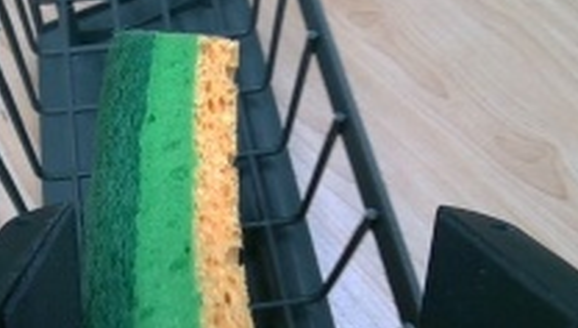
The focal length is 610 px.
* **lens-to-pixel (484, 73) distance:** 0.31 m.
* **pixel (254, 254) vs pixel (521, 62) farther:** Pixel (521, 62).
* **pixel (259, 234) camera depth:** 0.23 m.
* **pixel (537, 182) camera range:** 0.28 m.
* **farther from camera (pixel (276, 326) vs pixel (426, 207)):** Pixel (426, 207).
